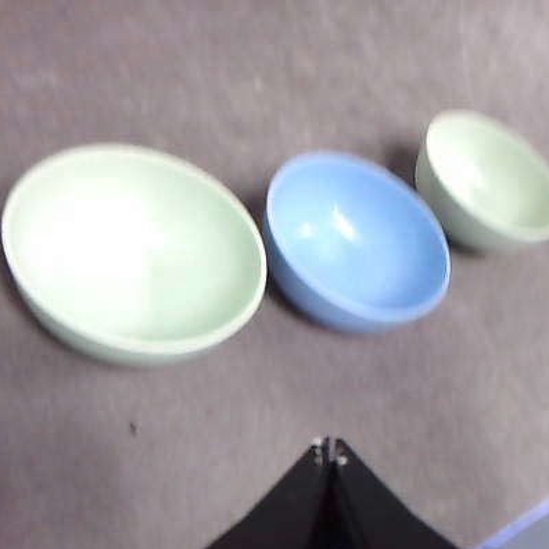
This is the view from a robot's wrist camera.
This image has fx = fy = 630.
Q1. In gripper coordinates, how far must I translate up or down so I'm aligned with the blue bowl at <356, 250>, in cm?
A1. 3.6 centimeters down.

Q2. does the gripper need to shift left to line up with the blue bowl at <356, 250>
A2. No.

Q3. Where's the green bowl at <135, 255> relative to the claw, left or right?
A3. Left.

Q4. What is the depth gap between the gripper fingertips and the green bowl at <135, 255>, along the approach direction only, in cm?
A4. 27.2 centimeters.

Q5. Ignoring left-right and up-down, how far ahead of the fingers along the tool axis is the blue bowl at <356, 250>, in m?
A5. 0.355 meters.

